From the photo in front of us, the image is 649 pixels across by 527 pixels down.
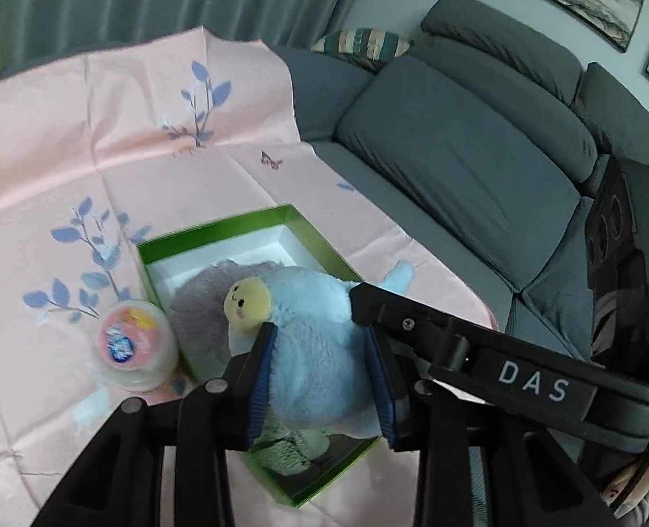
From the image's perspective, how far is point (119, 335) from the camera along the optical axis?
15.5cm

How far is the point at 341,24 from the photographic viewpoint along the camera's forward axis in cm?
100.6

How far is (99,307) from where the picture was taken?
0.251 m

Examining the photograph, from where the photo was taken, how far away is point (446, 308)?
1.518ft

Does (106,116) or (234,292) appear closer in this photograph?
(234,292)

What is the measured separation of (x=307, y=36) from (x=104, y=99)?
1.021 metres

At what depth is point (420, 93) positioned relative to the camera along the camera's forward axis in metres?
0.663

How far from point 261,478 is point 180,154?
1.712 ft

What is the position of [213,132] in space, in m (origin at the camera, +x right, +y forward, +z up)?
(-0.228, 0.523, 0.267)

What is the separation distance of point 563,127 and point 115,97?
1.042 meters

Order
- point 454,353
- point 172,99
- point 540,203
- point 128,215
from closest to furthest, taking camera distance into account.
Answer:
point 454,353
point 128,215
point 172,99
point 540,203

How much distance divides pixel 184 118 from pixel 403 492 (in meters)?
0.658

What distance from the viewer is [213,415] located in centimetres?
6.6

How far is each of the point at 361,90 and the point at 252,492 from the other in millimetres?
965

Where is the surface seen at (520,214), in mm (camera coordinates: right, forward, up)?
(469, 579, 115)

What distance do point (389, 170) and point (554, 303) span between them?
22.26 inches

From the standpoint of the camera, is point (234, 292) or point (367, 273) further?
point (367, 273)

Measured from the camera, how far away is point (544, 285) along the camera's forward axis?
1.972 ft

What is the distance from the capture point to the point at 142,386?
0.503 feet

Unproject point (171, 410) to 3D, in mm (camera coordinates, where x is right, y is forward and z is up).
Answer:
(-46, 71, -44)

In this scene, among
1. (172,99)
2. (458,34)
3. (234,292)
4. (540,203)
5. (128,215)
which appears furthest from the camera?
(458,34)

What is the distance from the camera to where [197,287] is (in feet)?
0.738

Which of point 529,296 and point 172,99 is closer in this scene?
point 172,99
